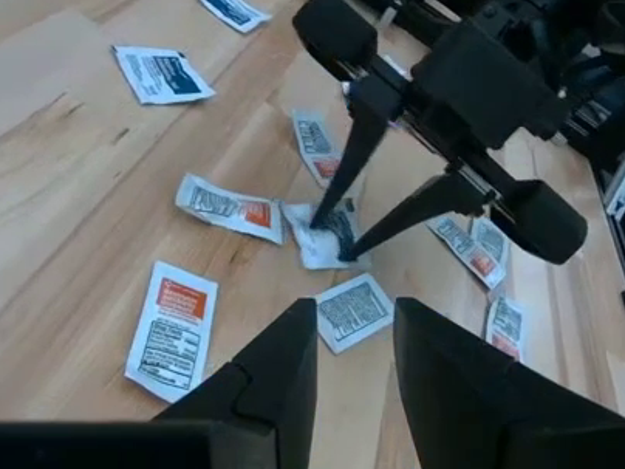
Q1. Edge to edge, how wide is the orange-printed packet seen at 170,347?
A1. 3.0 centimetres.

